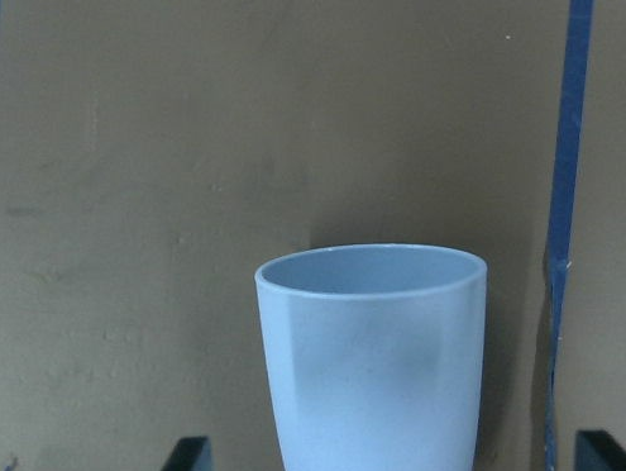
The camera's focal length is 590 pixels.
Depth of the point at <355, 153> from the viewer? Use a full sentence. Seen from the camera, the point at <355, 153> lies at a depth of 23.9cm.
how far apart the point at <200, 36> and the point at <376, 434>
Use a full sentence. The distance of the point at <200, 36> from the point at <376, 434> is about 16.4cm.
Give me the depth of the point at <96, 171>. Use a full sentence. The z-distance from the camera to the point at <96, 171> is 23.8cm.
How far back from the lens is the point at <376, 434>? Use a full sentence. The point at <376, 434> appears at a camera distance of 18.0cm.
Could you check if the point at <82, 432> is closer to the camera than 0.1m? No.
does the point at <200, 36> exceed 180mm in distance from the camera Yes.
